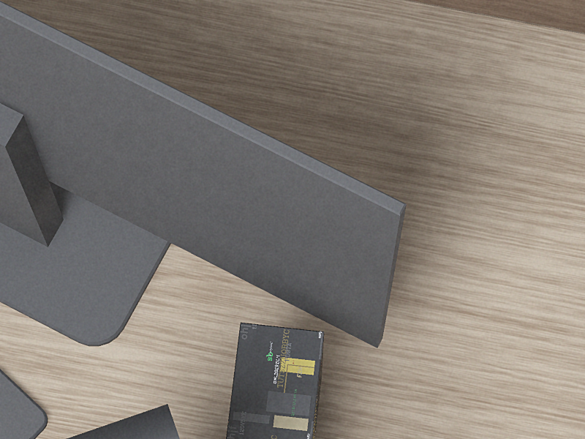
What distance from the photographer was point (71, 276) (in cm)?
175.7

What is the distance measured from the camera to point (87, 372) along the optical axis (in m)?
1.747

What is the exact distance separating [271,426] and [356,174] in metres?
0.295

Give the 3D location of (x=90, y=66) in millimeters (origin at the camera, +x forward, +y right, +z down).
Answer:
(1316, -118, -89)

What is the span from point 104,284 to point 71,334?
0.154 feet

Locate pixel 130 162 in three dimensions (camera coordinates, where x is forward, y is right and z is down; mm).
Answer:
(1486, -107, -38)

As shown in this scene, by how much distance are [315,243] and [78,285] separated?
36.6cm

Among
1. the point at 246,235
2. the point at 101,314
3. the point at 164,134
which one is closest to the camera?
the point at 164,134

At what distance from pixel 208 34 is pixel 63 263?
22.3cm

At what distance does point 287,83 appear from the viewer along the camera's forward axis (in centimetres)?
180.8

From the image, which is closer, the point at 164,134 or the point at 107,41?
the point at 164,134

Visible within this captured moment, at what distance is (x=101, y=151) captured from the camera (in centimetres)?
149.9

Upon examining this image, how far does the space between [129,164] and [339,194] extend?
234 mm

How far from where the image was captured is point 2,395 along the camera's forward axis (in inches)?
68.27

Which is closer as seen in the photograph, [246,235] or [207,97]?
[246,235]

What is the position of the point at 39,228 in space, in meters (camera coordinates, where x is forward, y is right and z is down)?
(1.710, -0.192, 0.007)

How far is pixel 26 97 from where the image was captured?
57.69 inches

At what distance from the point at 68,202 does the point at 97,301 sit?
0.084m

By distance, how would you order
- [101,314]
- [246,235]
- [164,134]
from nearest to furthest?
[164,134], [246,235], [101,314]

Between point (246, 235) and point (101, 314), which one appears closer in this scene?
point (246, 235)

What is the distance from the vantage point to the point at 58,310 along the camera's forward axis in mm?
1750

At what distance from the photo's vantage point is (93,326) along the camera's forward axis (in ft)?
5.729

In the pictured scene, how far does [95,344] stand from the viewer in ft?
5.723
